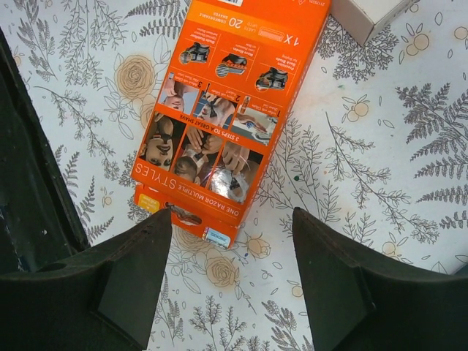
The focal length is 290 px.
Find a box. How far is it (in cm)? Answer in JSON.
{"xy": [363, 17], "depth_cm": 18.2}
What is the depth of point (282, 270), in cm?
23.2
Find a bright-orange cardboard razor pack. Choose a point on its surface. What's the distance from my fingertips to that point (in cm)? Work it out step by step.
Where the fingertips would meet: pixel (231, 215), depth ≈ 14.9 cm
Bright-orange cardboard razor pack: pixel (241, 60), depth ≈ 20.7 cm
Forward = object depth - fingertip depth = 20.7 - 14.9 = 5.8 cm
Right of the fingertips ≈ 0.7 cm
Down from the fingertips ≈ -10.5 cm
Total distance = √(forward² + right² + down²) = √(5.8² + 0.7² + (-10.5)²) = 12.0 cm
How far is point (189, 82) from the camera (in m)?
0.218
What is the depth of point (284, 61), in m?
0.200
